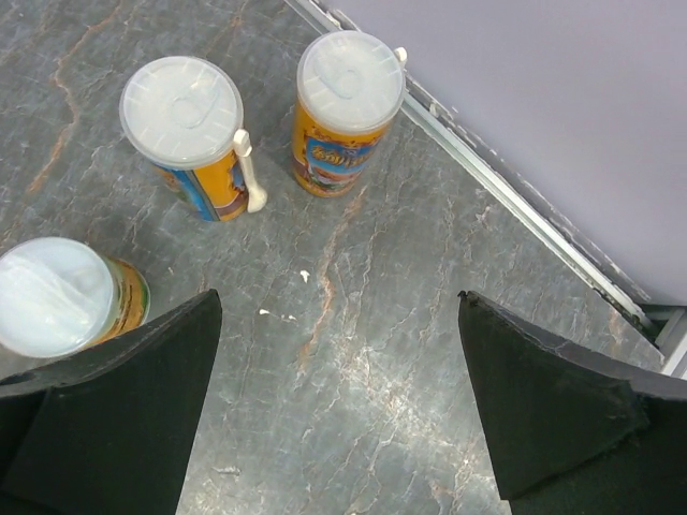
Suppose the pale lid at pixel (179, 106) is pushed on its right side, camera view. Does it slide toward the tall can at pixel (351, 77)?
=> No
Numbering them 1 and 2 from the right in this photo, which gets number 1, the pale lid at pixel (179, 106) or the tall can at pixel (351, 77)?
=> The tall can
